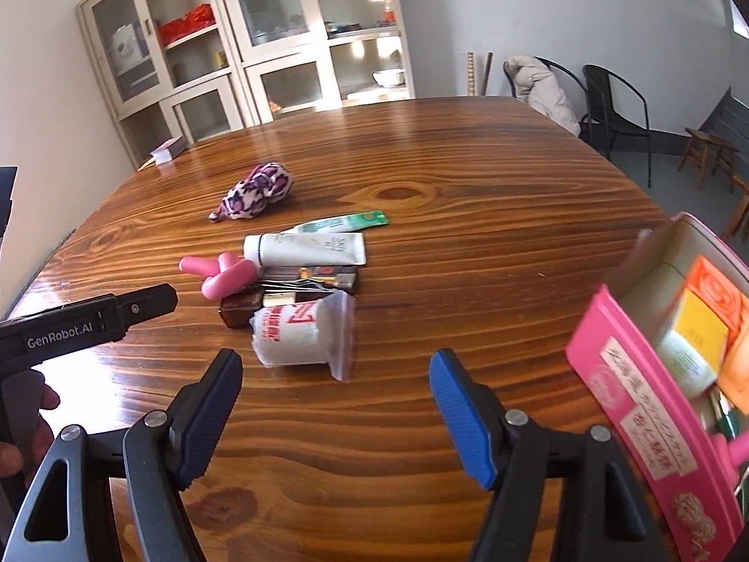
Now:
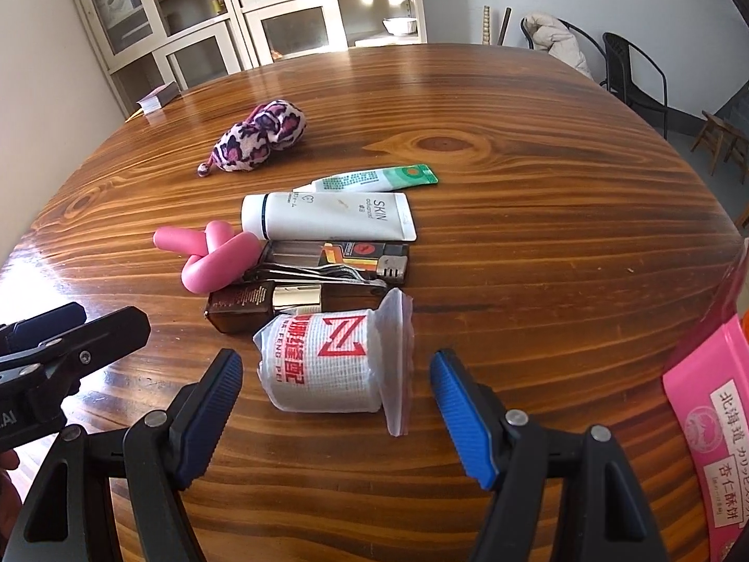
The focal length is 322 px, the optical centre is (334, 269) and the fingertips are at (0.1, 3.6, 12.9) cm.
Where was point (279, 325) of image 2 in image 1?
[265, 310]
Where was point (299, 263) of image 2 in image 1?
[282, 279]
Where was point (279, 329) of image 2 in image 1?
[265, 311]
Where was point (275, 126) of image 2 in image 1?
[269, 184]
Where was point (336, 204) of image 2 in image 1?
[310, 241]
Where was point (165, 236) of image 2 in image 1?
[188, 263]
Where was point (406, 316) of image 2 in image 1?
[348, 308]
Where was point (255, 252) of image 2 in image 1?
[254, 273]
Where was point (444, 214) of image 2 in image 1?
[388, 245]
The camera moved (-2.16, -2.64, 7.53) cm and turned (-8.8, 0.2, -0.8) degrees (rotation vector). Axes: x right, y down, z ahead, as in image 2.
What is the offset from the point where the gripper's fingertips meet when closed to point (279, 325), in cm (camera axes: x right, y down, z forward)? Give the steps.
Same point in image 1: (265, 310)
Lens distortion: small
Corrected for the turn = (265, 310) rotated by (8.8, -0.2, 0.8) degrees = (264, 259)
Disparity in y = 259 - 325 = -66 px
Pixels from centre = 259 - 269 = -10 px
Depth = (focal length × move down - pixels from centre × move ahead) / disparity = (322 × (-2.64) - (-10) × 7.53) / (-66) = (-850.08 - (-75.3)) / (-66) = -774.78 / (-66) = 11.7 cm
Right of the camera = (x - centre x) × depth / focal length = (279 - 334) × 11.7 / 322 = -2.0 cm
Down from the camera = (y - centre y) × depth / focal length = (325 - 269) × 11.7 / 322 = 2.0 cm
Offset = (right, down, depth) - fingertips = (-2.0, 2.0, 11.7) - (0.1, 3.6, 12.9) = (-2.1, -1.6, -1.2) cm
Between the fingers? maybe
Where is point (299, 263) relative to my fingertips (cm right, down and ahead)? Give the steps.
Same point in image 1: (282, 279)
Lens distortion: small
Corrected for the turn = (282, 279) rotated by (8.8, -0.2, 0.8) degrees = (281, 229)
Disparity in y = 229 - 263 = -34 px
Pixels from centre = 229 - 269 = -40 px
Depth = (focal length × move down - pixels from centre × move ahead) / disparity = (322 × (-2.64) - (-40) × 7.53) / (-34) = (-850.08 - (-301.2)) / (-34) = -548.88 / (-34) = 16.1 cm
Right of the camera = (x - centre x) × depth / focal length = (299 - 334) × 16.1 / 322 = -1.8 cm
Down from the camera = (y - centre y) × depth / focal length = (263 - 269) × 16.1 / 322 = -0.3 cm
Offset = (right, down, depth) - fingertips = (-1.8, -0.3, 16.1) - (0.1, 3.6, 12.9) = (-1.9, -3.9, 3.2) cm
Between the fingers? no
